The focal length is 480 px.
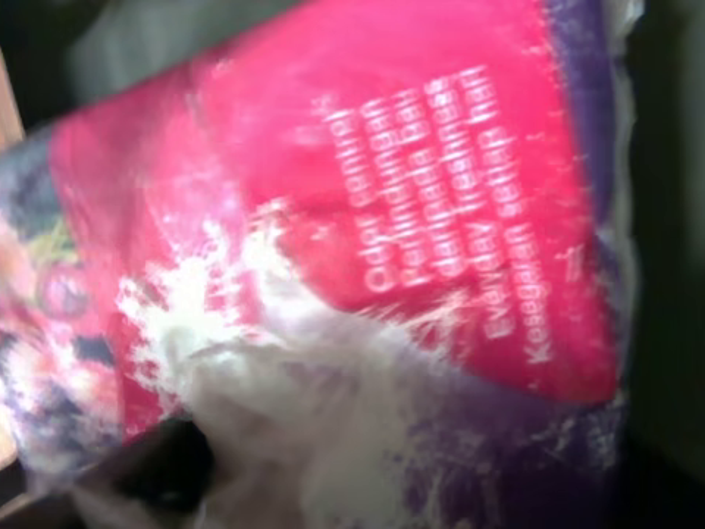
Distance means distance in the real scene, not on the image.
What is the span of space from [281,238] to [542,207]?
35 mm

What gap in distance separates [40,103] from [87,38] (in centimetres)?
2.1

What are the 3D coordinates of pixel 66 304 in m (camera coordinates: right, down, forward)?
(-0.047, 0.007, 0.082)

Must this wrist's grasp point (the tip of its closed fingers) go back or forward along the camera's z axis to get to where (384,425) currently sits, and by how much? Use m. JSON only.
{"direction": "back", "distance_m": 0.027}

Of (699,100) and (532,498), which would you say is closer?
(532,498)

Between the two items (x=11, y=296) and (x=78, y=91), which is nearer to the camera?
(x=11, y=296)

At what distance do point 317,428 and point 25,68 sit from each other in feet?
0.398

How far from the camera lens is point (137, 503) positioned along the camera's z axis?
74mm

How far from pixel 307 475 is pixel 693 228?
0.094m

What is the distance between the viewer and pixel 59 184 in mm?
79

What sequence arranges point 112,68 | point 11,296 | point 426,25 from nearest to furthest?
point 426,25 → point 11,296 → point 112,68

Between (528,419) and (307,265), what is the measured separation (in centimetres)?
3.7

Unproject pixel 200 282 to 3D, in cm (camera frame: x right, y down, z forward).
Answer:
(-2.3, 0.3, 7.3)

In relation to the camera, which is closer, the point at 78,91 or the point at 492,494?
the point at 492,494

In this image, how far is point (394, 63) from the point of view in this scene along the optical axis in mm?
62

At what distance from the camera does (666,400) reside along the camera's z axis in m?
0.110

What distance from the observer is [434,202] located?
6.3cm

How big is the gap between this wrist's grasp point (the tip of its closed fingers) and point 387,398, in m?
0.031

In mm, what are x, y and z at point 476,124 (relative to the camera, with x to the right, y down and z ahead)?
(16, -18, 59)

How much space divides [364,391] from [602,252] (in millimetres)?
37

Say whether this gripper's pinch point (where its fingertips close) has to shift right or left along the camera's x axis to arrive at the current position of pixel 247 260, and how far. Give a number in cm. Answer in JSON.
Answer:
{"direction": "left", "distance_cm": 2.0}

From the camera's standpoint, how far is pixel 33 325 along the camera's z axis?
0.085m

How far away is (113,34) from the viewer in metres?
0.129

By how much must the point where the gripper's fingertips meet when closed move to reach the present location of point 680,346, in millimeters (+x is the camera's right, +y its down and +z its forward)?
(71, -15, 11)

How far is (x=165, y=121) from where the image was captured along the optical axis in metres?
0.073

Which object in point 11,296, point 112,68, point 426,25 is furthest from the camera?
point 112,68

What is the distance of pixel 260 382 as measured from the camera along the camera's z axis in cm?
7.3
